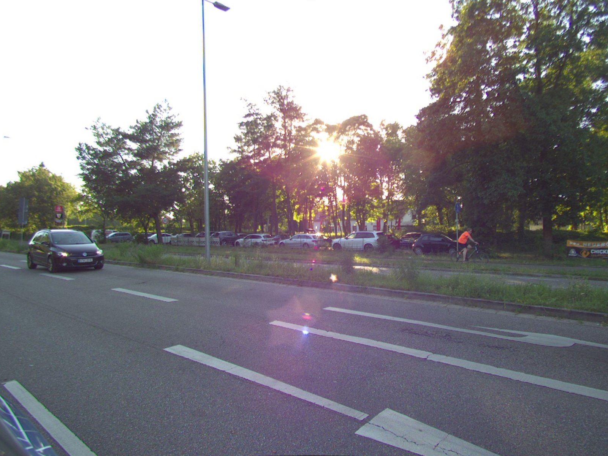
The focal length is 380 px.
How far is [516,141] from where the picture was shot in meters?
21.1

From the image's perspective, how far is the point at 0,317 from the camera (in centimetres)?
686

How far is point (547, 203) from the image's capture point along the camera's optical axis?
20.5 metres

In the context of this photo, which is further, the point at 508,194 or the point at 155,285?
the point at 508,194

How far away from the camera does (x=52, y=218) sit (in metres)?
66.5

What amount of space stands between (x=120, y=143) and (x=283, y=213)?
27505mm

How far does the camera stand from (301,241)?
3434cm

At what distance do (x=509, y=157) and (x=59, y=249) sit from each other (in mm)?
21246

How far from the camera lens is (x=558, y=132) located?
1824 cm

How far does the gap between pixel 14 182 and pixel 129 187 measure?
162 feet

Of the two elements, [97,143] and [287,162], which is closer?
[97,143]

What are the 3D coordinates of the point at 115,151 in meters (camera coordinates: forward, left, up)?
(40.55, 19.94, 7.86)

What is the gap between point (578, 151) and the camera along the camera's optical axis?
799 inches

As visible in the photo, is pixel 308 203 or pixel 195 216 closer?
pixel 308 203

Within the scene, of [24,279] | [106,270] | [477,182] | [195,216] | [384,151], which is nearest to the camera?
[24,279]

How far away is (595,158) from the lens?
1948cm

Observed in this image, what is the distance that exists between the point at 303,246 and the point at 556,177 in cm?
1865

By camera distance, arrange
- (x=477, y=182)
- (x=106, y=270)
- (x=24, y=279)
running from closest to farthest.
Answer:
(x=24, y=279) < (x=106, y=270) < (x=477, y=182)

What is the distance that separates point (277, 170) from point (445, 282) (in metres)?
41.8

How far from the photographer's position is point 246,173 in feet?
175

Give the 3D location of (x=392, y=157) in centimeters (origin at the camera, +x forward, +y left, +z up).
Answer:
(4609, -1085, 839)

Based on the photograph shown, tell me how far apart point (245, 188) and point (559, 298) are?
48.5 m

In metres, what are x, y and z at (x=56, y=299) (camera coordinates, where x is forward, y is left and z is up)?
(8.57, 5.50, -1.55)
